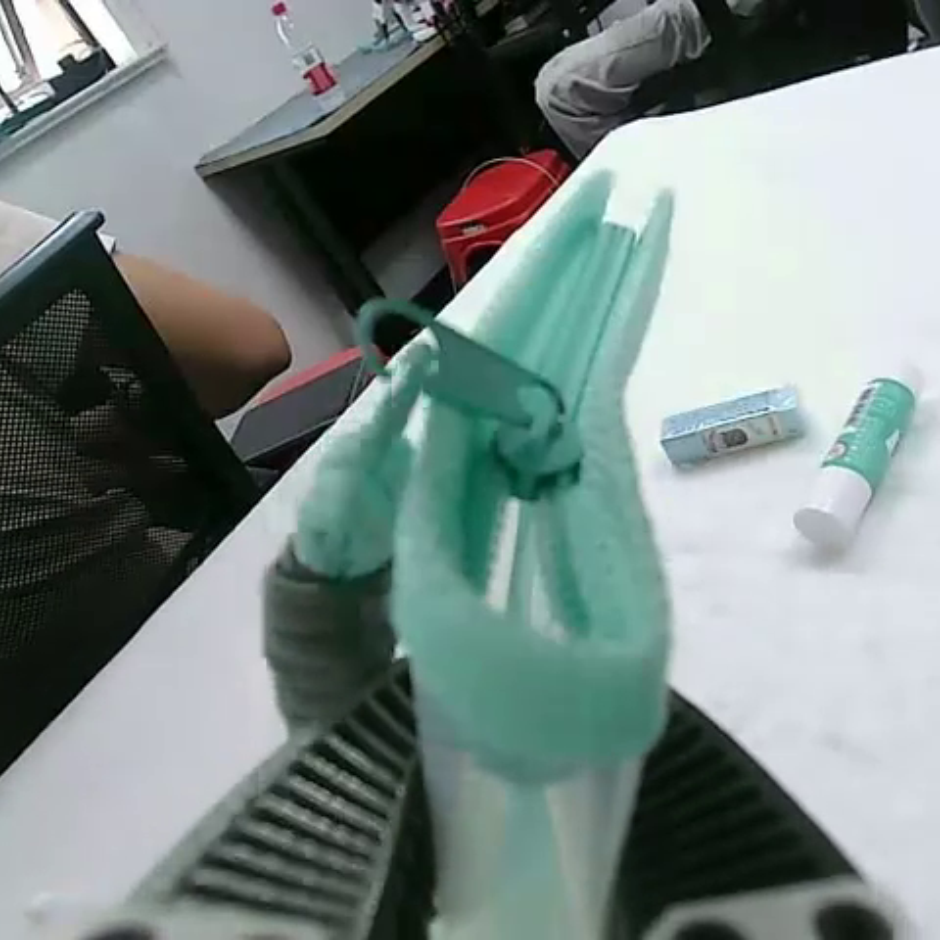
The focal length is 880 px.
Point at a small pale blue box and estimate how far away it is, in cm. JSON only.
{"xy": [731, 425], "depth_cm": 34.4}
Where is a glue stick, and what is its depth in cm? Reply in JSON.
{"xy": [860, 459], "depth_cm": 29.9}
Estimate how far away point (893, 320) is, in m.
0.367
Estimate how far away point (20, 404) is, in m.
0.608
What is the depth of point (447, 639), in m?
0.093
